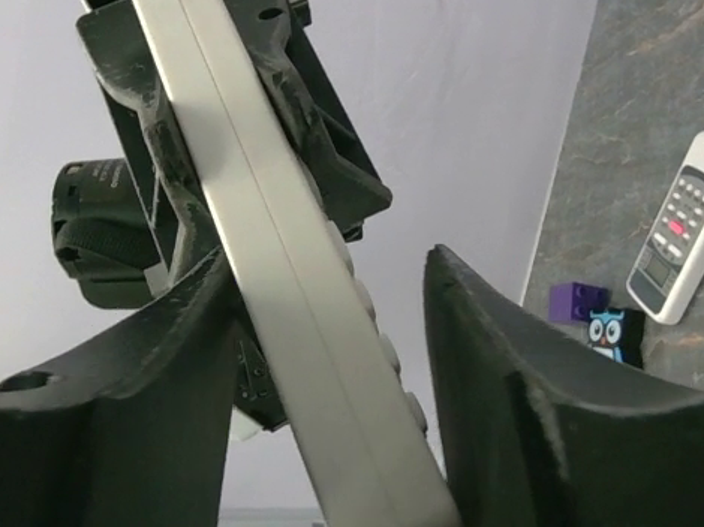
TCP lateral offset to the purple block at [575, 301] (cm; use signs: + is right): 20
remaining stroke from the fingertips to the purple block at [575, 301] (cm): 18
